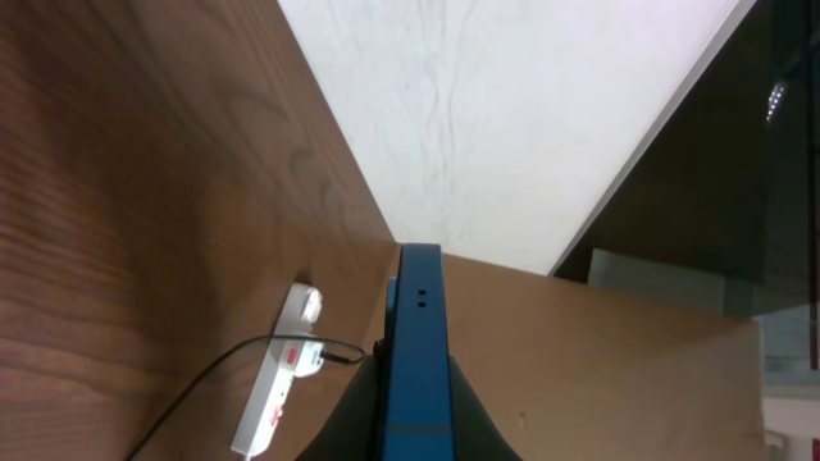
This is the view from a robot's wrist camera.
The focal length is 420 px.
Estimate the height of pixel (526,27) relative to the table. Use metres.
approx. 0.229m
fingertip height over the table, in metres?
approx. 0.232m
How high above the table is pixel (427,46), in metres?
approx. 0.142m
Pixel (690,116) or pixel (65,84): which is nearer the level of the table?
pixel (65,84)
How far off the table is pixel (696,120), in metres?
approx. 0.424m
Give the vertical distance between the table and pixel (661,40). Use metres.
approx. 0.329m
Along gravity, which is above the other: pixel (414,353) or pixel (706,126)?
pixel (706,126)
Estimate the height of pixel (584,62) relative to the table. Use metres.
approx. 0.281m
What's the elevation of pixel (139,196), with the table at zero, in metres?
approx. 0.000m
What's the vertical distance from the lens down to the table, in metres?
approx. 0.245m
